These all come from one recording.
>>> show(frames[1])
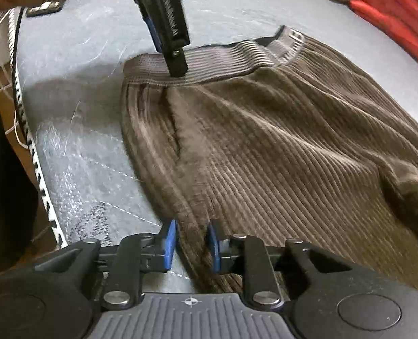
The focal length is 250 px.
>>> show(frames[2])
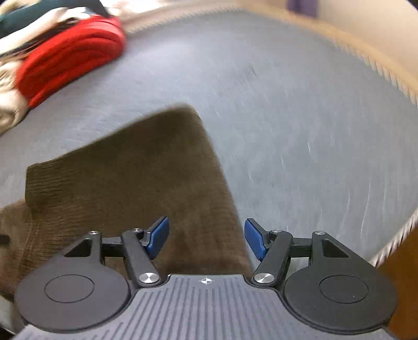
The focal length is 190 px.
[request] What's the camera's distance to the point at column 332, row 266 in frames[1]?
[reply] It's about 78mm away.
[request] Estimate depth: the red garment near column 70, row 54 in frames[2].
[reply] 535mm, roughly.
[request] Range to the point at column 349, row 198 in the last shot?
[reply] Around 214mm.
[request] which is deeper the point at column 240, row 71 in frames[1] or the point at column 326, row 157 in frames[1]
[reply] The point at column 240, row 71 in frames[1] is deeper.
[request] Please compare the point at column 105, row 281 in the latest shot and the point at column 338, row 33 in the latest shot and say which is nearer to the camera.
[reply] It looks like the point at column 105, row 281 in the latest shot is nearer.
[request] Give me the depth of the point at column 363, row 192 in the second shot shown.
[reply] The camera is 212mm from the point at column 363, row 192 in the second shot shown.
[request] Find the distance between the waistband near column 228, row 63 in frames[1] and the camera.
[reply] I'd say 286mm.
